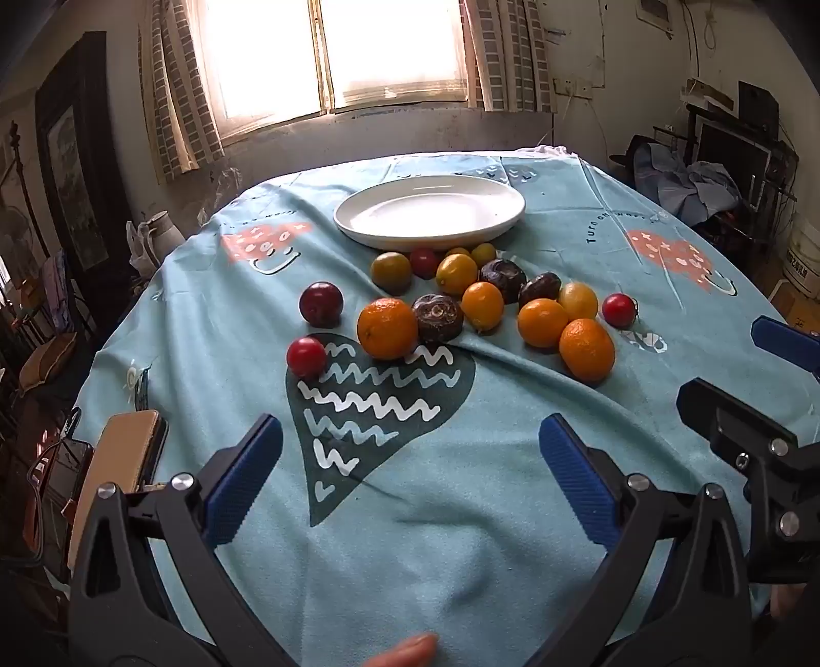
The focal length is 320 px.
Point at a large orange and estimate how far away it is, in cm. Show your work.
Location: (385, 327)
Opposite edges: (387, 298), (387, 360)
Size in pixels = 360 - 298 = 62 px
Real size ~ 4.5 cm
Distance from the camera = focal length * real size / size in pixels = 320 * 4.5 / 62 = 23.2 cm
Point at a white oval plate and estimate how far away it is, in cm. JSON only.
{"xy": [419, 212], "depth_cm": 43.6}
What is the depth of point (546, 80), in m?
0.800
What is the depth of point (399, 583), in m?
0.114
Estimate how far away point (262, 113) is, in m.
0.958
